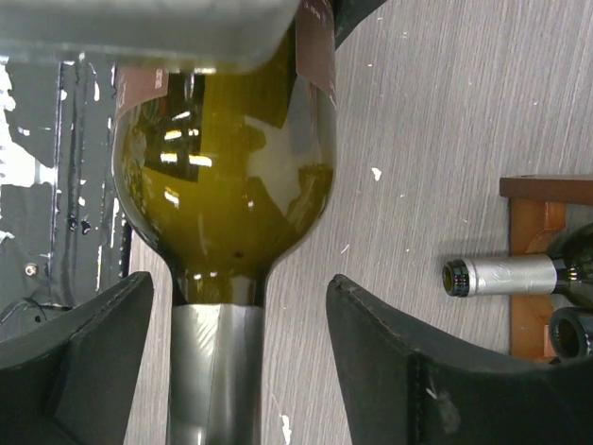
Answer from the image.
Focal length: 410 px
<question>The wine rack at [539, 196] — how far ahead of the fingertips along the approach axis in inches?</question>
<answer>~4.5 inches</answer>
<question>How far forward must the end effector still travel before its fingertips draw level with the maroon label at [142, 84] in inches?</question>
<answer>~0.9 inches</answer>
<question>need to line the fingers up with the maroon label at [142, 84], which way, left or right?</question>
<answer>Left</answer>
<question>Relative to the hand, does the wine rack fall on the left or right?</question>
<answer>Right</answer>
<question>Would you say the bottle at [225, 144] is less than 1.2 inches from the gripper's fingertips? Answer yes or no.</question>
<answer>No</answer>
